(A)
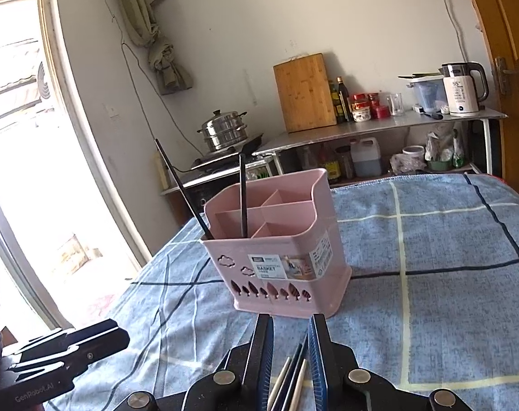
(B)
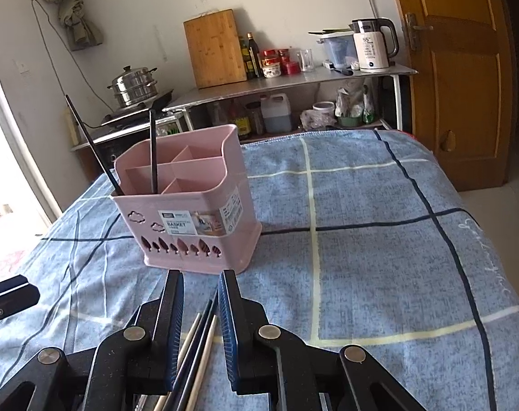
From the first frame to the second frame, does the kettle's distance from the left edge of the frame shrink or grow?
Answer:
shrink
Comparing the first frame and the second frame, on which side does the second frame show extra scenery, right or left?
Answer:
right
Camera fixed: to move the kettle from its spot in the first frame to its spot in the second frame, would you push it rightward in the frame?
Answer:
no
